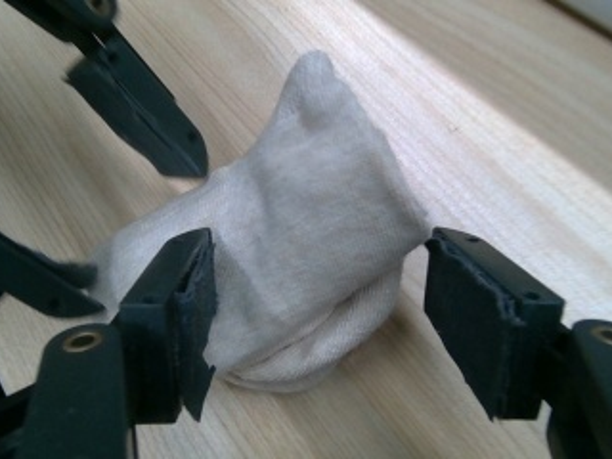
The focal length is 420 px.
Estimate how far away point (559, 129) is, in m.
0.130
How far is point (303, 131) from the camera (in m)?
0.090
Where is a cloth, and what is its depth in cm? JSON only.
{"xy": [310, 213], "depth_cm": 9.0}
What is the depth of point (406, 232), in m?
0.083
